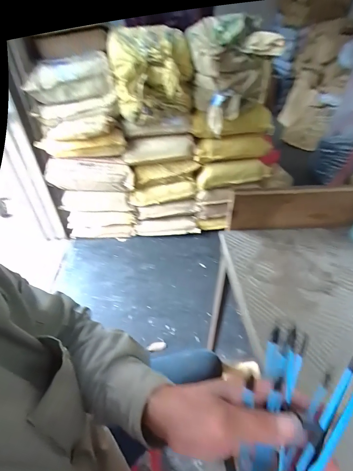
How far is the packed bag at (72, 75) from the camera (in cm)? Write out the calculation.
Edge pixels: (22, 89), (110, 72)
Physical span ≈ 41.4 cm
Apparent span = sqrt((110 - 22)^2 + (89 - 72)^2) = 90 px
Focal length ≈ 240 px
Depth = focal length * physical span / apparent span = 240 * 41.4 / 90 = 110.4 cm
